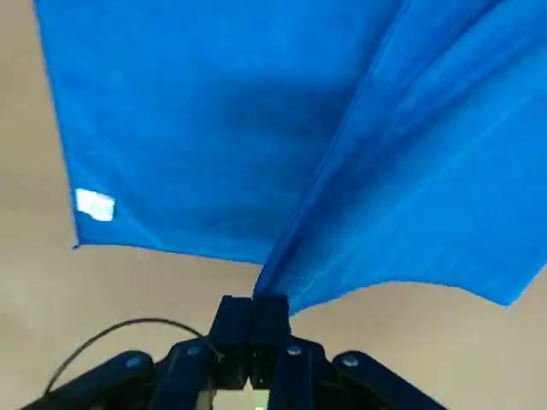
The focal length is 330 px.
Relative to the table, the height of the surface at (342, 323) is 0 mm.
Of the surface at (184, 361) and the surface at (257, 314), the surface at (257, 314) is lower.
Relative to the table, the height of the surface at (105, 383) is 205 mm.
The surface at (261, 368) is 186 mm above the table.
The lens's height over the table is 259 mm.
